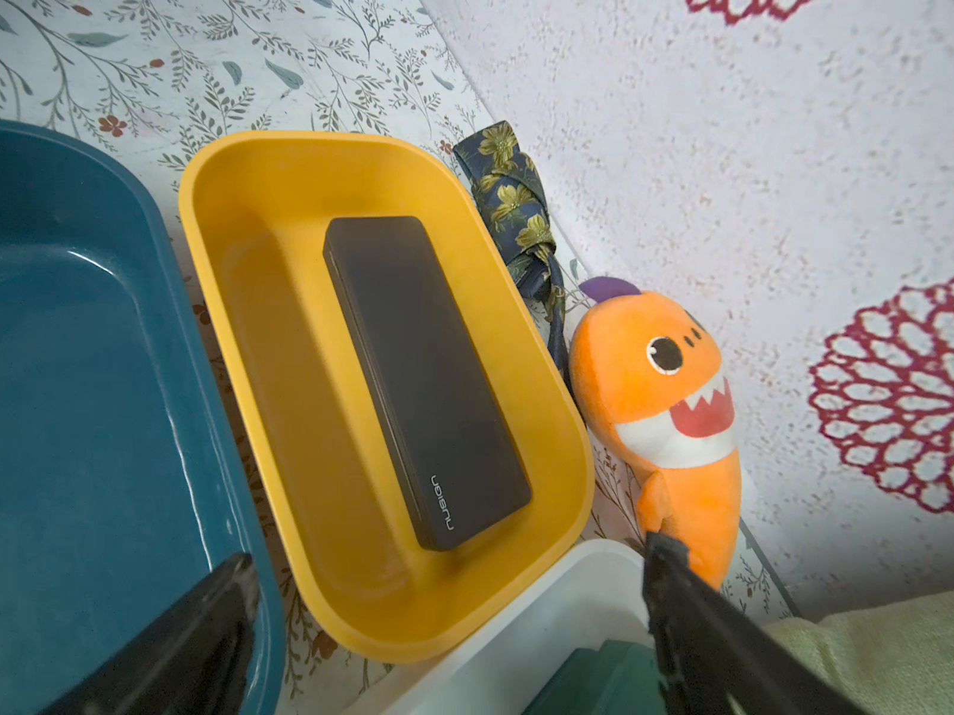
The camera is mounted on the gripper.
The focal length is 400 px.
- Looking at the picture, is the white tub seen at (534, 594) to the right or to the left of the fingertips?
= right
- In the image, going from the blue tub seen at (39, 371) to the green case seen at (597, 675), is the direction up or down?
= down
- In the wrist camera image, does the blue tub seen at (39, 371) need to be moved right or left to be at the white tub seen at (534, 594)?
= right
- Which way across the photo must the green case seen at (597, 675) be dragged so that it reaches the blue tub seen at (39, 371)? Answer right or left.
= left
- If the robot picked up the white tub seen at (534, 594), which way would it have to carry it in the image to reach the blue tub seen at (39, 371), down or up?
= up
